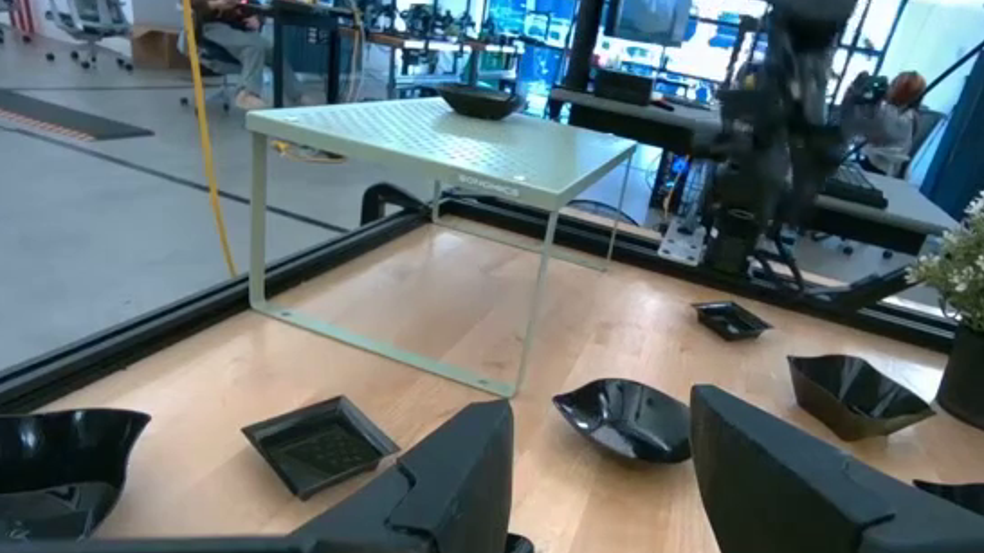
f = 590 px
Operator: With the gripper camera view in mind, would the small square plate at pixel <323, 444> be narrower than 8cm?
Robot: Yes.
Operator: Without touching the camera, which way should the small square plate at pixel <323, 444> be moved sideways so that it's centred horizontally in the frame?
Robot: Right.
